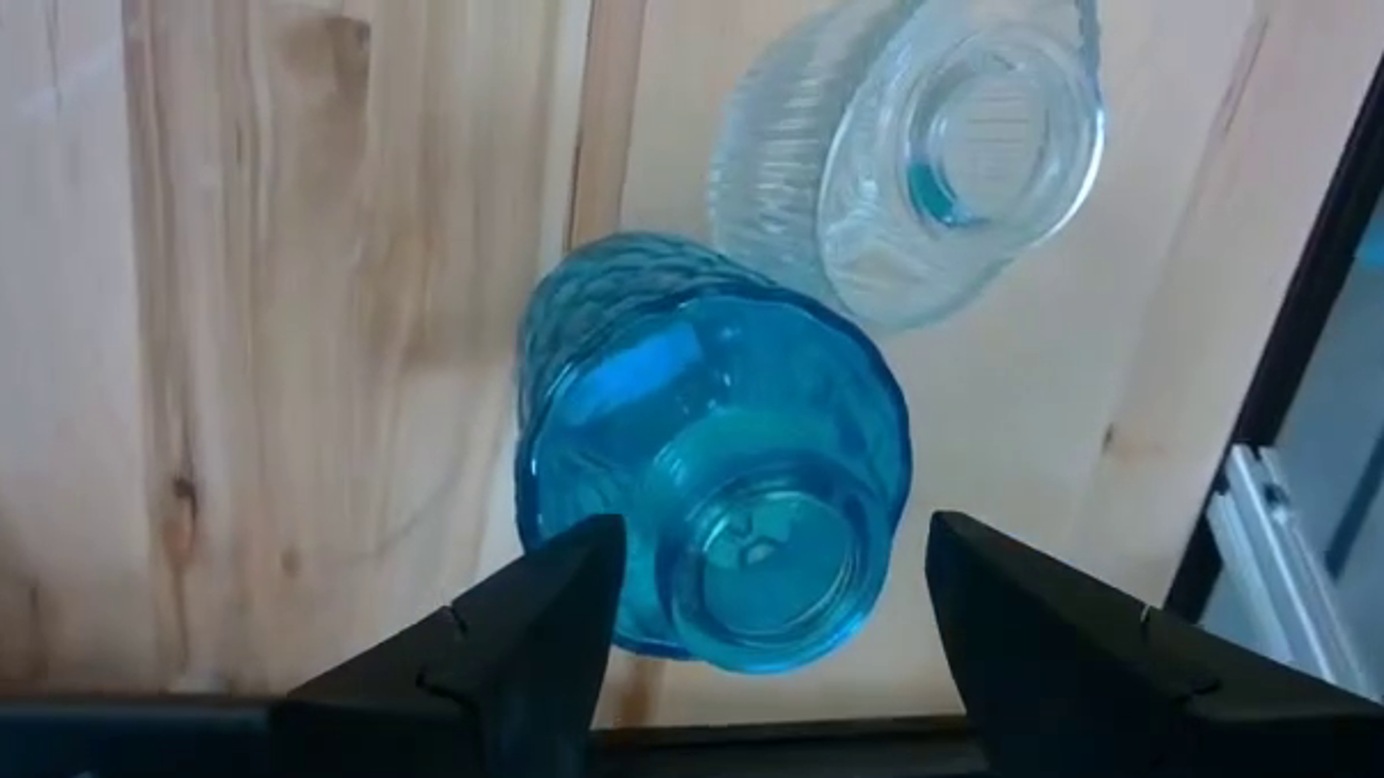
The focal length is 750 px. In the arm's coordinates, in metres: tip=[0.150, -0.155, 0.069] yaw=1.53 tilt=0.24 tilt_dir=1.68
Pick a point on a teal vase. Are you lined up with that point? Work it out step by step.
Teal vase: pixel (714, 485)
Where the gripper would land: (782, 549)
Offset right in the picture ~ -0.010 m
Offset up in the picture ~ 0.012 m
Picture right, in the arm's axes = (cos(yaw), sin(yaw)) = (cos(1.53), sin(1.53)) = (0.041, 0.999)
Picture up, in the arm's axes = (-sin(yaw), cos(yaw)) = (-0.999, 0.041)
Move = offset right * picture right + offset up * picture up = -0.010 * (0.041, 0.999) + 0.012 * (-0.999, 0.041) = (-0.012, -0.009) m
Target = tip + move = (0.150, -0.155) + (-0.012, -0.009) = (0.138, -0.164) m
Distance to move = sqrt((-0.012)**2 + (-0.009)**2) = 0.015 m
Lined up (within 0.02 m)? 0.015 < 0.02, so yes
